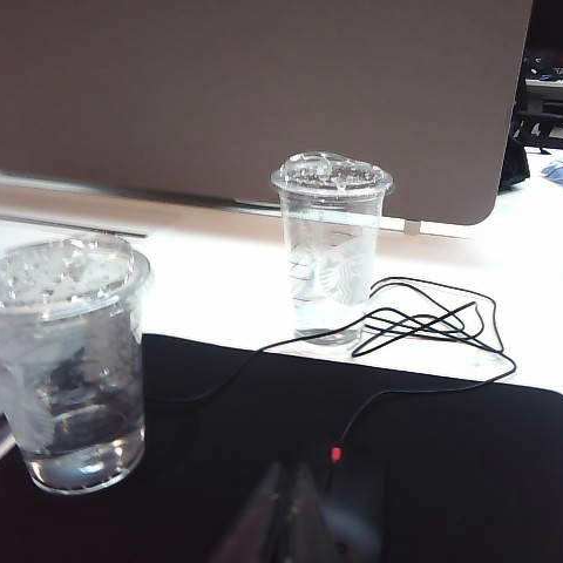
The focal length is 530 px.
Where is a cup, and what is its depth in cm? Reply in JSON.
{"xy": [59, 363], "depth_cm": 25.9}
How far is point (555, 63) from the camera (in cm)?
333.2
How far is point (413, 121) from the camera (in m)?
0.648
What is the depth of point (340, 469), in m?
0.304
